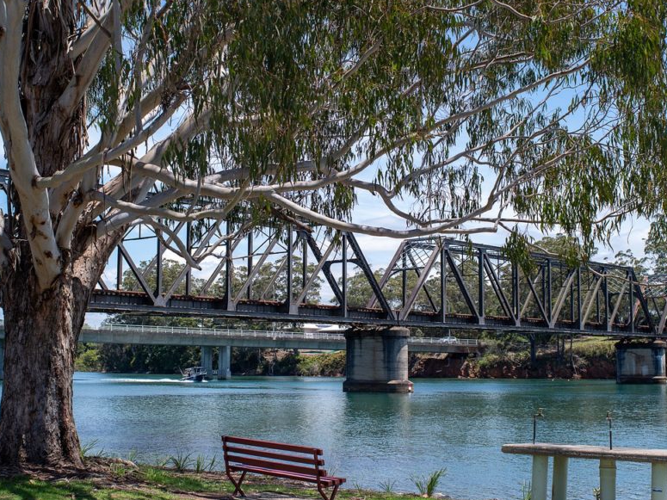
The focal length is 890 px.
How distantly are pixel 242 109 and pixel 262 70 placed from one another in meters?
0.57

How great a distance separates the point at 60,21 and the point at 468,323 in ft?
170

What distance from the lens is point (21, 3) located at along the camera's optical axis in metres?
8.55

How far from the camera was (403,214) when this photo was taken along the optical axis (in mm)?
12256

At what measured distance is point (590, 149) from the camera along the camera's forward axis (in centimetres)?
1245

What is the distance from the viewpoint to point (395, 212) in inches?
481

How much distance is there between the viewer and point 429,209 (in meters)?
13.6

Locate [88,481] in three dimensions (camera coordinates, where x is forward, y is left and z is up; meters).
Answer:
(9.94, 2.74, -2.58)

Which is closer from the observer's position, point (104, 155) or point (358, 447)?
point (104, 155)

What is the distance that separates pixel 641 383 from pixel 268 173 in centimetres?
6850

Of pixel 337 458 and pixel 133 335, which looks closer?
pixel 337 458

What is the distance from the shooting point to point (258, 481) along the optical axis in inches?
504

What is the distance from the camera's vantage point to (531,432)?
1011 inches

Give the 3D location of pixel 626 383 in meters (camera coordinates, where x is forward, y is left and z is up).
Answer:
(74.30, -24.37, -11.11)

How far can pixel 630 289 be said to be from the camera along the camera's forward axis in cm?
6903

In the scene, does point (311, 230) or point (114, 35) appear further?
point (311, 230)

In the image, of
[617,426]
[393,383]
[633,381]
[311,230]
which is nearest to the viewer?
[311,230]

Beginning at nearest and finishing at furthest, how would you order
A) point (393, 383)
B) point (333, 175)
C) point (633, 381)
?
point (333, 175)
point (393, 383)
point (633, 381)

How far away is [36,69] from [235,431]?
54.6 ft

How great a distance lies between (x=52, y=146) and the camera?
1132cm

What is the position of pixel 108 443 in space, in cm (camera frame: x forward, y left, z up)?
(2119, 536, -460)

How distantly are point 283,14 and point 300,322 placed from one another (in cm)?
4197

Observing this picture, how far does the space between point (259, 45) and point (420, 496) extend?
650 cm
